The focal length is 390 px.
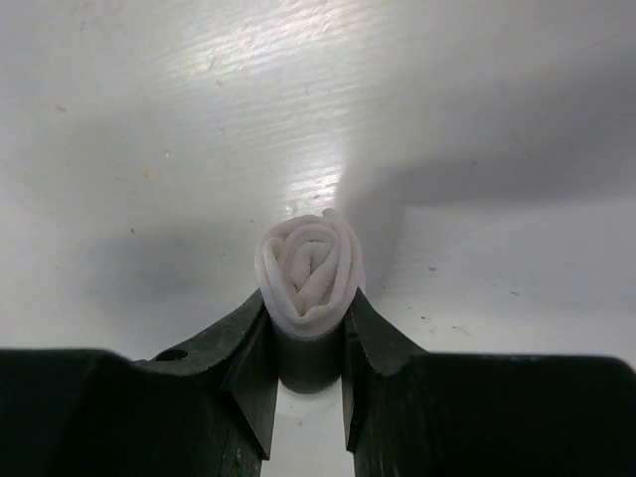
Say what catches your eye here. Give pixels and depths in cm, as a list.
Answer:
- matte white table [149, 119]: 19.6 cm

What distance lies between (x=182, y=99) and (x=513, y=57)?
0.144 meters

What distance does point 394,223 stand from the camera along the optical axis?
0.186 m

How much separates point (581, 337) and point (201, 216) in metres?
0.205

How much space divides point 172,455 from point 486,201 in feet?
0.505

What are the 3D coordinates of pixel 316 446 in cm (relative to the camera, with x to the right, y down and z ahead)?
(-0.7, 16.0, 29.5)

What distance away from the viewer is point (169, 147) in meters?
0.200

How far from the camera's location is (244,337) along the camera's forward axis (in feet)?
0.286

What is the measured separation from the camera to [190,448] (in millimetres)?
58

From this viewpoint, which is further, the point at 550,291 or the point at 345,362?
the point at 550,291

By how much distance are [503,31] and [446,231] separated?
83 millimetres

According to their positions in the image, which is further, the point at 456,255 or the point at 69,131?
the point at 69,131

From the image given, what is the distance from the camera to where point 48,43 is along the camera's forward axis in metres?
0.190

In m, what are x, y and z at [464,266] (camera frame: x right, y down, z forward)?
(0.066, 0.015, 0.187)

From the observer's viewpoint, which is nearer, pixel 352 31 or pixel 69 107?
pixel 352 31

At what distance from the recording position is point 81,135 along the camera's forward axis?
212 mm

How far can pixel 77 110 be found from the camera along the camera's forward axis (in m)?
0.205

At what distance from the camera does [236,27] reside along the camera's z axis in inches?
6.38
